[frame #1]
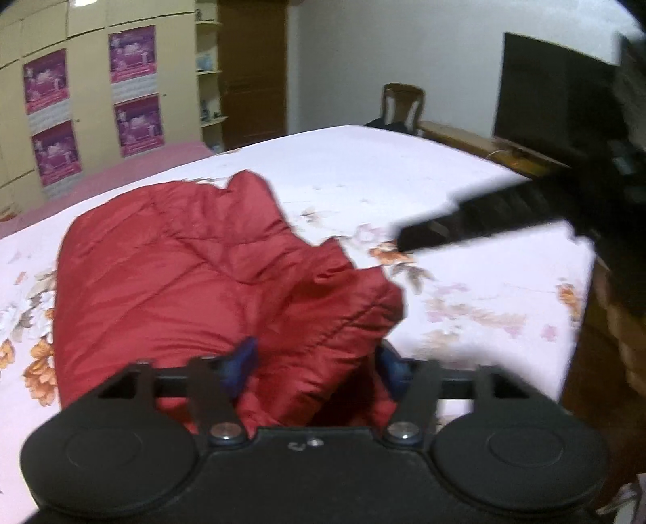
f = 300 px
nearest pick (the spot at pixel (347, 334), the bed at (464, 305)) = The spot at pixel (347, 334).
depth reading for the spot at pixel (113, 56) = 140.9 cm.
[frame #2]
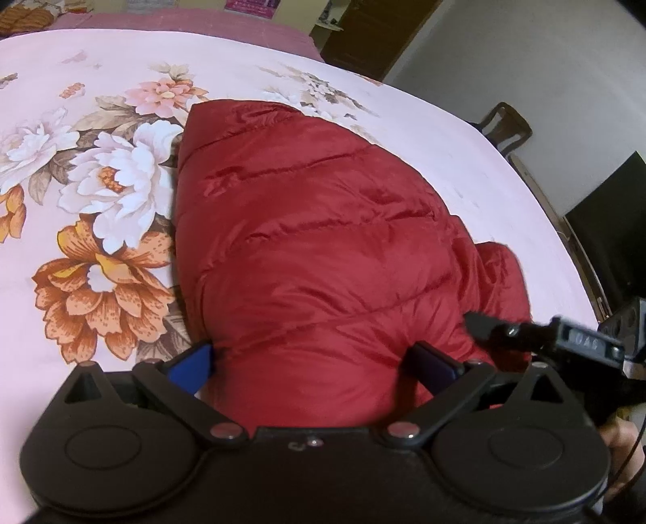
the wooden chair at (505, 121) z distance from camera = 175.7 cm.
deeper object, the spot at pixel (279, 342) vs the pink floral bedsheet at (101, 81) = The pink floral bedsheet at (101, 81).
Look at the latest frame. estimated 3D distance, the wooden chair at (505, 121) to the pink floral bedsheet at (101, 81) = 247.9 cm.
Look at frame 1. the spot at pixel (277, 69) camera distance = 276.6 cm.
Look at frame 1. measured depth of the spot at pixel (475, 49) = 139.3 cm.
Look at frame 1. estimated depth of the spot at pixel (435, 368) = 9.4 cm.
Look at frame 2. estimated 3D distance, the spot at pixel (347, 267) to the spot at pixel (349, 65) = 328.7 cm.
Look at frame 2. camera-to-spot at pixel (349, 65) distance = 257.6 cm.
